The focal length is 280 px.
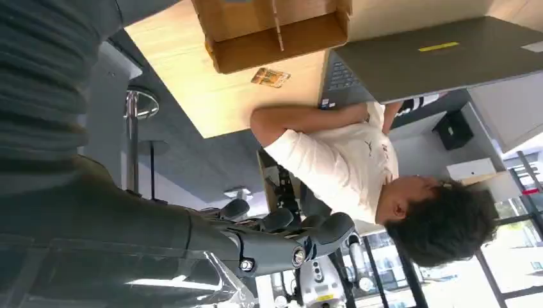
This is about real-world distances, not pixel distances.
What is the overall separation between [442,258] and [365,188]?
0.25 m

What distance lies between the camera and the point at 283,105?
0.76 m

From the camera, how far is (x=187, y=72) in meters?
0.56

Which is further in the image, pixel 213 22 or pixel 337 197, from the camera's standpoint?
pixel 337 197

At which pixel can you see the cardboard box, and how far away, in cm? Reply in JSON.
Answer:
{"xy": [275, 33], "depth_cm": 41.6}

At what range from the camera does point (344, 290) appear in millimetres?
1785

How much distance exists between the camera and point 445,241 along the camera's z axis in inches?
24.27

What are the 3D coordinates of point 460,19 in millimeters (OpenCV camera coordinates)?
(423, -305, 615)

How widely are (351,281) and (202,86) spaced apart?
1676 millimetres

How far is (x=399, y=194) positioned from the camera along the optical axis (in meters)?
0.76

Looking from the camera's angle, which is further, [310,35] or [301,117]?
[301,117]

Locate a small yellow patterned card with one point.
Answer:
(270,77)

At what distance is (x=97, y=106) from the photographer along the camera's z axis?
125.3cm

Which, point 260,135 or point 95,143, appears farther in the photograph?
point 95,143

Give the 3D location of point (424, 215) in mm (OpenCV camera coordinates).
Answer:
(366, 144, 663)

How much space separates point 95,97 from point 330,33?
48.48 inches

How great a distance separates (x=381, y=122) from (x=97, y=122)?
3.931 ft

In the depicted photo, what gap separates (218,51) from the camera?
1.355 ft

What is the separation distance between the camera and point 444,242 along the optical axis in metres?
0.62
